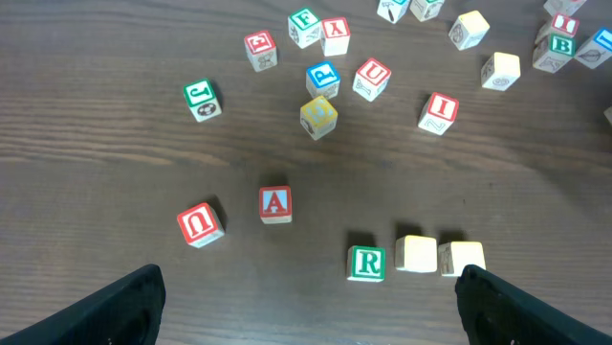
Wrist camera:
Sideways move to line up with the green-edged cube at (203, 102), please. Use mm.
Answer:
Probably 112 mm to the left.
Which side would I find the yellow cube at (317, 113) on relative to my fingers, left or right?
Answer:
For the yellow cube at (317, 113), it's right.
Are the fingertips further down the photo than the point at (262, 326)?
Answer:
No.
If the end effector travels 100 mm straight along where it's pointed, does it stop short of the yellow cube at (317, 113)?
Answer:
yes
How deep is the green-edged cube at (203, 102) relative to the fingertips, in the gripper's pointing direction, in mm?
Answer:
It's 258 mm.
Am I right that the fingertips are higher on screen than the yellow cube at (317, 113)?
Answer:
No.
